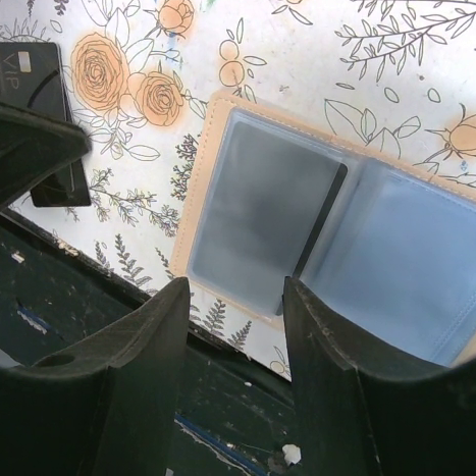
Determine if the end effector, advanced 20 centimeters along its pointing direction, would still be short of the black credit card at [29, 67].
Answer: nope
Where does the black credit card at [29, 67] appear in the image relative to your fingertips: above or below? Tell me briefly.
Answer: The black credit card at [29, 67] appears above the fingertips in the image.
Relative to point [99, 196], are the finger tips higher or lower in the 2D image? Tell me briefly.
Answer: In the 2D image, the finger tips appear lower than point [99, 196].
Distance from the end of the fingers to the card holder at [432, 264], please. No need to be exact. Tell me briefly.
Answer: Something like 8 centimeters.
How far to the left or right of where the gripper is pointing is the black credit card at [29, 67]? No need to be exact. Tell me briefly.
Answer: Close to 12 centimeters to the left.
